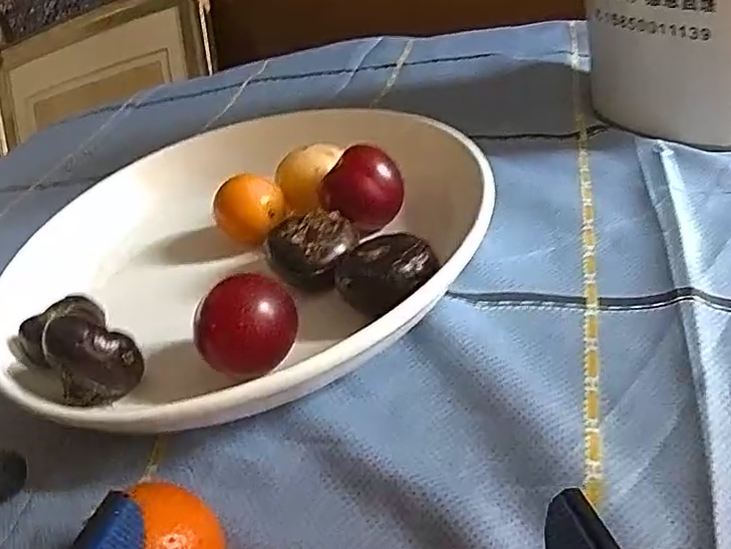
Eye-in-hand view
In the real world, how wide is the small red fruit located at <363, 185>? Answer in inches. -> ~1.5 inches.
Calculate the distance from the small red fruit located at <363, 185> to the white oval plate located at <135, 244>. Answer in inches. -> ~5.9 inches.
Which is closer to where the photo was taken from, the small red fruit located at <363, 185> or the white oval plate? -> The small red fruit.
